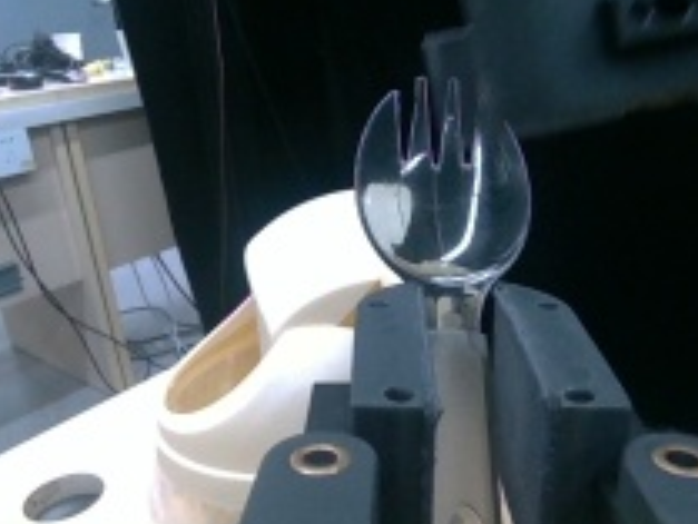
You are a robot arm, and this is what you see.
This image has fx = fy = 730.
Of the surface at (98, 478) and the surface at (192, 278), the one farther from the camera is the surface at (192, 278).
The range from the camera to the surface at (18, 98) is 150 cm.
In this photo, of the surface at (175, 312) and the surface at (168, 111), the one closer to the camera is the surface at (168, 111).
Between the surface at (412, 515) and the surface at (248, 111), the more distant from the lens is the surface at (248, 111).
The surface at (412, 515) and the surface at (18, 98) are 161 cm apart.
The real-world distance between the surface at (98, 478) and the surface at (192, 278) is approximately 109 cm.
